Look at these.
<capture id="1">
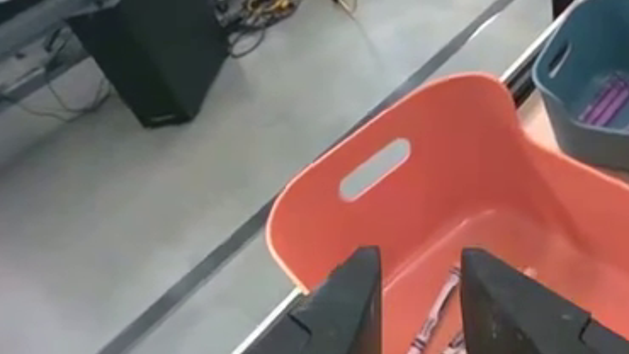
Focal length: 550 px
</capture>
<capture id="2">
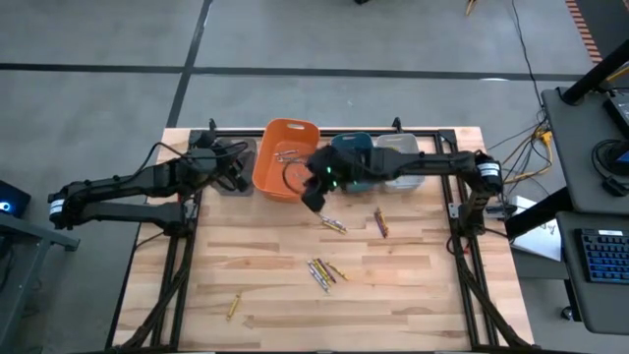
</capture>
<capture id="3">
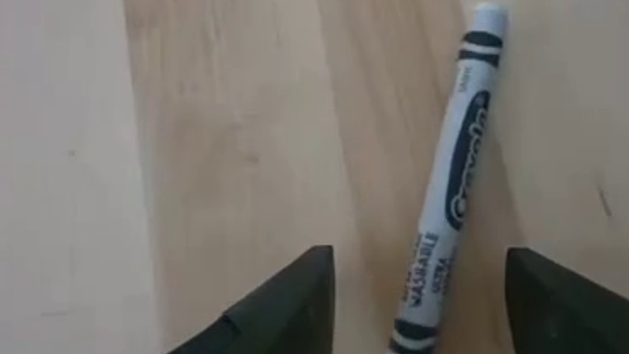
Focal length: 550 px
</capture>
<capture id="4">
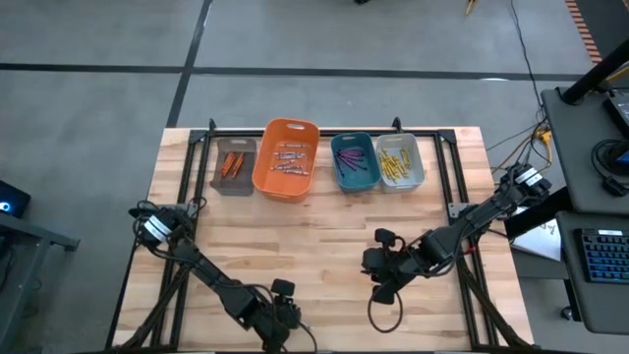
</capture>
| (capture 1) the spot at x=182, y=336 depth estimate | 1.61m |
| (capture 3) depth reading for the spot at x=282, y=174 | 0.12m |
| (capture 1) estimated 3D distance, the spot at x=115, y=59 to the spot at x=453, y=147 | 2.11m |
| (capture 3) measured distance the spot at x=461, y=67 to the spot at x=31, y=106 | 0.09m |
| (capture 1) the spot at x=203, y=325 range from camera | 1.60m |
